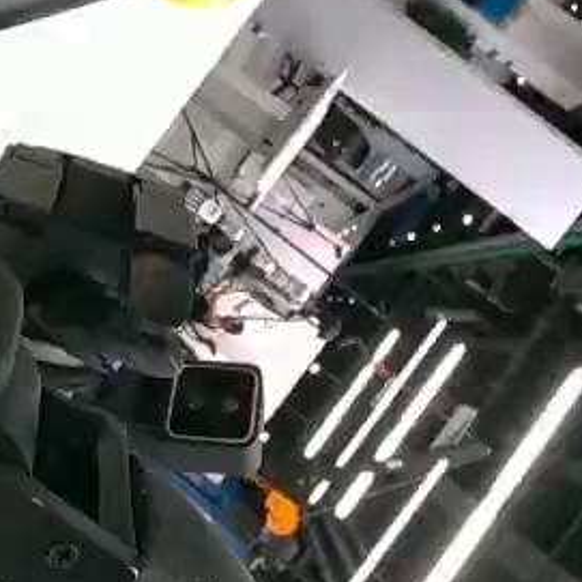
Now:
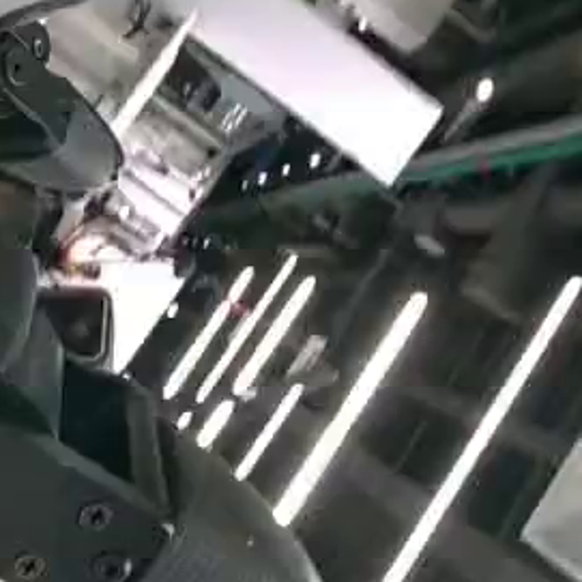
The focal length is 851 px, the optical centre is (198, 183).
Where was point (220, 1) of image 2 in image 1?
[371, 56]
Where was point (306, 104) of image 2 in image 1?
[456, 162]
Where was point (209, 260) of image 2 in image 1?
[354, 321]
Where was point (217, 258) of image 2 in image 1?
[363, 319]
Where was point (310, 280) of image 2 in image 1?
[460, 346]
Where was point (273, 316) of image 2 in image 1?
[419, 383]
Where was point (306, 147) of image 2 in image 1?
[458, 206]
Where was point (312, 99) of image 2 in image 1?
[464, 157]
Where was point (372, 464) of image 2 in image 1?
[526, 550]
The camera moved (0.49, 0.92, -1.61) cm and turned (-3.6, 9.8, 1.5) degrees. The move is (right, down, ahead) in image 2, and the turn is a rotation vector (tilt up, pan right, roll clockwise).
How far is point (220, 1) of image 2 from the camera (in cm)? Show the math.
In image 1: (371, 56)
Lens distortion: small
Corrected for the turn = (371, 56) rotated by (3.6, -9.8, -1.5) degrees = (220, 1)
Parallax in x = 220 - 220 = 0 px, too small to triangulate
Estimated depth ≈ 297.4 cm
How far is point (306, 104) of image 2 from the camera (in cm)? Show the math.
In image 1: (456, 162)
Lens distortion: small
Corrected for the turn = (456, 162) rotated by (3.6, -9.8, -1.5) degrees = (303, 105)
Parallax in x = 303 - 306 = -3 px, too small to triangulate
Estimated depth ≈ 296.5 cm
